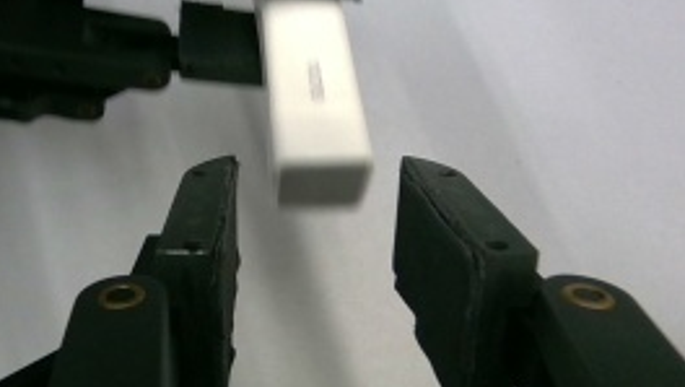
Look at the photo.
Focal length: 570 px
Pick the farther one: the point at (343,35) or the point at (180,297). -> The point at (343,35) lies farther out.
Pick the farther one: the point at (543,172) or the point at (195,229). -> The point at (543,172) lies farther out.
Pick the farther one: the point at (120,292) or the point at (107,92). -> The point at (107,92) lies farther out.
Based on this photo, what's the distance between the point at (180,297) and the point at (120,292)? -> Somewhere around 8 mm.
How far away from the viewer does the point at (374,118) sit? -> 226 mm, roughly.
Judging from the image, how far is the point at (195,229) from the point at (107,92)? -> Straight line: 95 mm.
